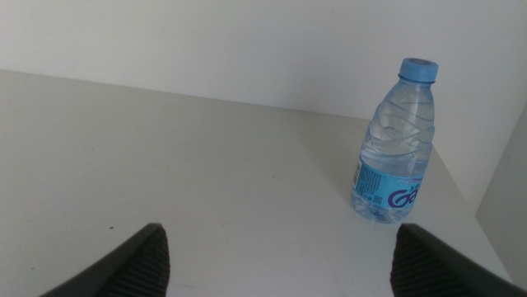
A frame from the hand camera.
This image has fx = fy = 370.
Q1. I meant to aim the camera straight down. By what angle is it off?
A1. 62 deg

